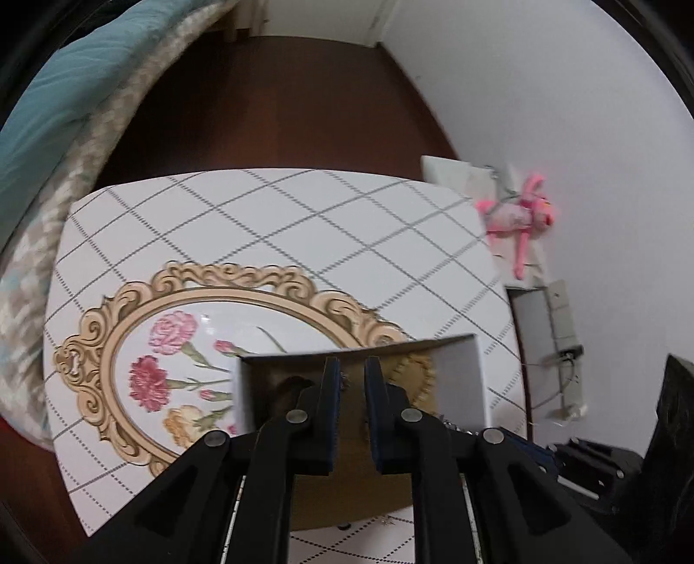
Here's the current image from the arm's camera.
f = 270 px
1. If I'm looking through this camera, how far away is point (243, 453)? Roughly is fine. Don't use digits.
Seven centimetres.
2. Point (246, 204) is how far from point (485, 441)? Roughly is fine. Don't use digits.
Twenty-seven centimetres.
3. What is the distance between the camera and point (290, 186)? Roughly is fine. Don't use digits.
Twenty-seven centimetres.
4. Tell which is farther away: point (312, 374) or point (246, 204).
Point (246, 204).
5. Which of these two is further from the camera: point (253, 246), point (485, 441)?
Point (253, 246).
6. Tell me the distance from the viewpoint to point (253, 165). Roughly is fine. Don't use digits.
Seventy-eight centimetres.
